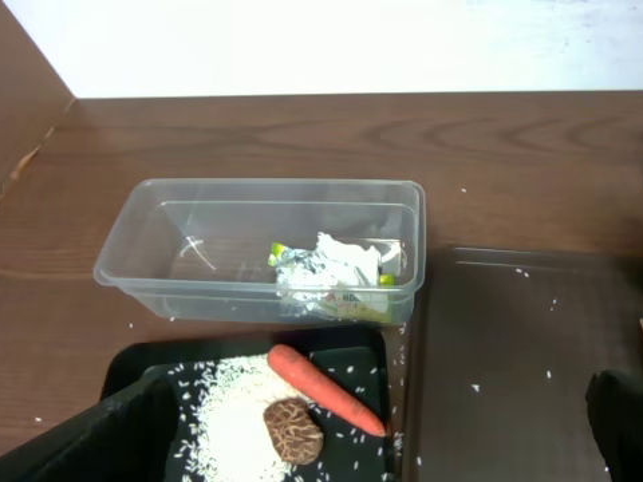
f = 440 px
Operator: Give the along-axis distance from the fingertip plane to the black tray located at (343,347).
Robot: approximately 29.0 cm
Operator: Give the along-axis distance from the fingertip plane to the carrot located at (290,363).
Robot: approximately 25.6 cm
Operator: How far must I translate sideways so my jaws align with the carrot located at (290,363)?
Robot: 9.1 cm to the left
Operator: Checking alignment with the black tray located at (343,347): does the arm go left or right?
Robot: left
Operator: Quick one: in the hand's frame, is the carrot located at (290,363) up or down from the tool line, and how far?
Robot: 22.0 cm down
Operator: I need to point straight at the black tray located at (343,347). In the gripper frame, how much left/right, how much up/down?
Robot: 4.2 cm to the left, then 22.8 cm down
